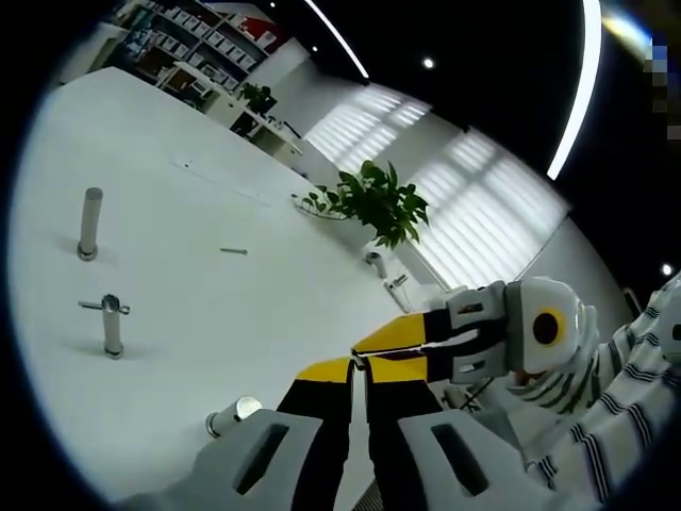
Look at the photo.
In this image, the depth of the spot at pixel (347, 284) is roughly 581 mm.
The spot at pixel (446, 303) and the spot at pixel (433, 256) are 2415 mm apart.
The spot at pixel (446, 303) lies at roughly 150 mm from the camera.
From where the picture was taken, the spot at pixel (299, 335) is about 293 mm away.
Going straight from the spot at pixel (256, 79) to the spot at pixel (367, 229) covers 5053 mm.
